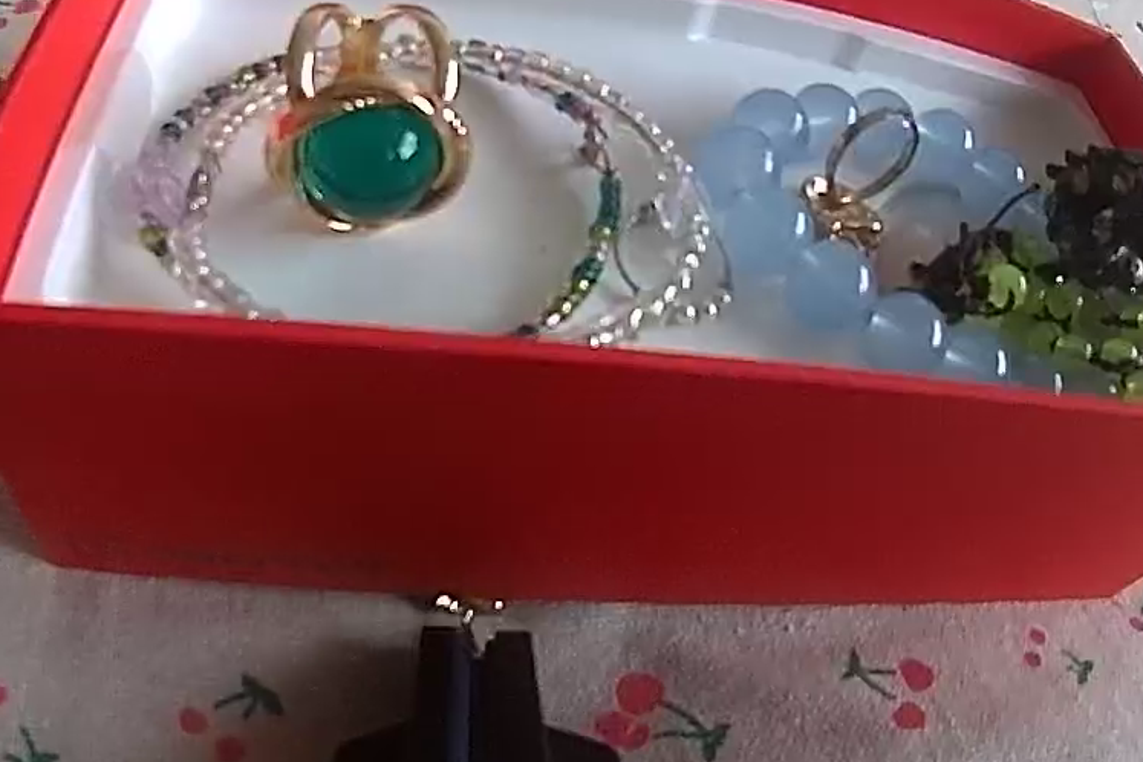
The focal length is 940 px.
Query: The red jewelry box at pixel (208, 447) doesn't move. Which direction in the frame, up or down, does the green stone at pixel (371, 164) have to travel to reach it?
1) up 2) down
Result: 2
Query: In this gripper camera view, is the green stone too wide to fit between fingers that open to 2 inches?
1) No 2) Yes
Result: 1
